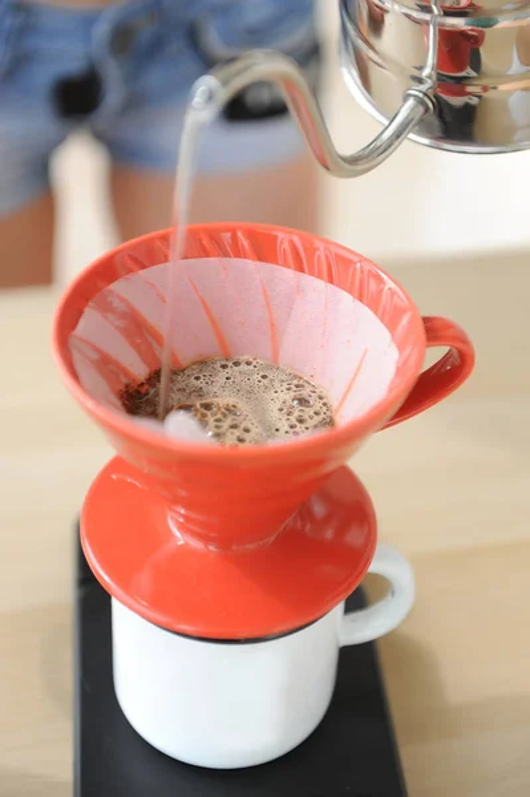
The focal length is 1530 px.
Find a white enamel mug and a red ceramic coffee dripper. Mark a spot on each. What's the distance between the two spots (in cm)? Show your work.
White enamel mug: pixel (242, 678), depth ≈ 51.9 cm
Red ceramic coffee dripper: pixel (250, 327), depth ≈ 53.3 cm
Offset in the image plane ≈ 12.0 cm
Depth offset = 53.3 - 51.9 = 1.4 cm
Total distance = √(offset in the image plane² + depth offset²) = √(12.0² + 1.4²) = 12.1 cm
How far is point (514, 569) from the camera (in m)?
0.634
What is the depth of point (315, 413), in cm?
51.5
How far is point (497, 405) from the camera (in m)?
0.712
